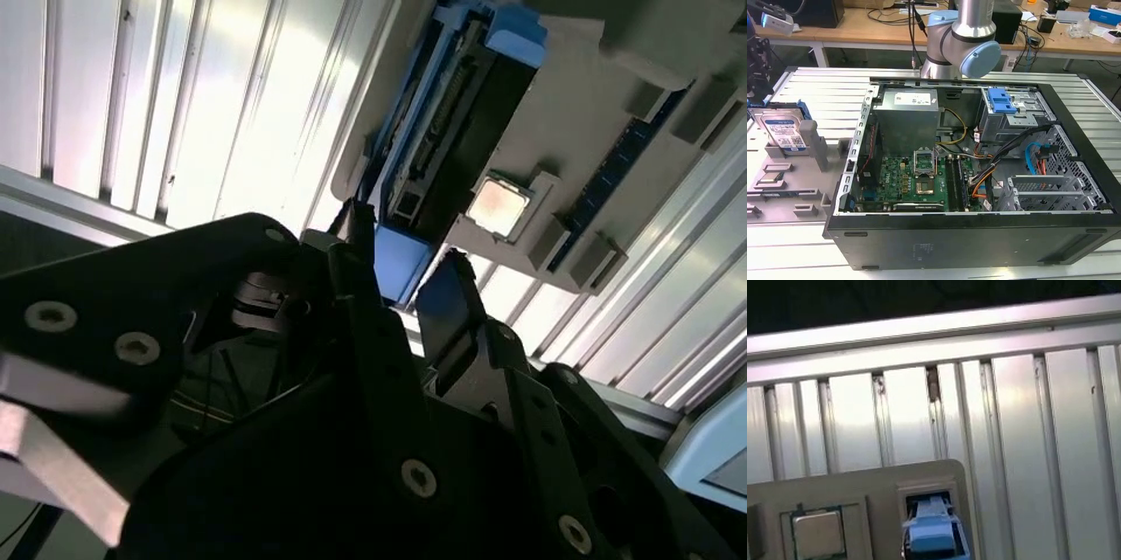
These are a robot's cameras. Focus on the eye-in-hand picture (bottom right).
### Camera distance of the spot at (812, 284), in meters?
About 1.188 m.

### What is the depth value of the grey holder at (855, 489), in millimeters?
About 315 mm.

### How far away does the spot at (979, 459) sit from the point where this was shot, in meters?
About 0.328 m.

